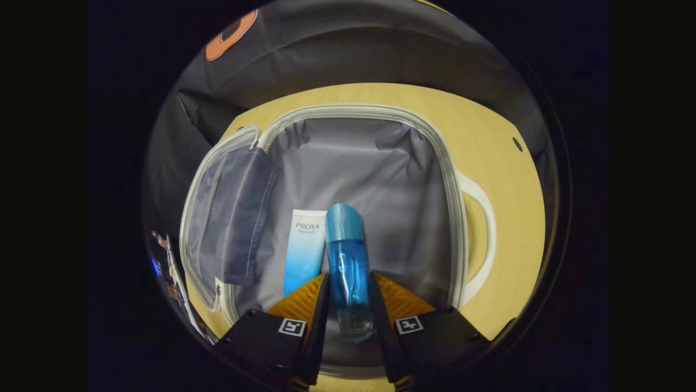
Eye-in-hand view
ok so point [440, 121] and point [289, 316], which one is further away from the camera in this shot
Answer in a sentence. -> Point [440, 121] is the farther one.
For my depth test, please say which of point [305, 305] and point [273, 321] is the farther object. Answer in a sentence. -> The farther one is point [305, 305].
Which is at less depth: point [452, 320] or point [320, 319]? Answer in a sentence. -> The closer one is point [452, 320].
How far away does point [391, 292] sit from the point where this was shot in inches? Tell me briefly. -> Around 4.3 inches.
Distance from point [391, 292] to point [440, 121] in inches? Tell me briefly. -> Somewhere around 13.8 inches.
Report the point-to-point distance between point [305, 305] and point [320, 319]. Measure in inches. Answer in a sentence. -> It's about 0.6 inches.
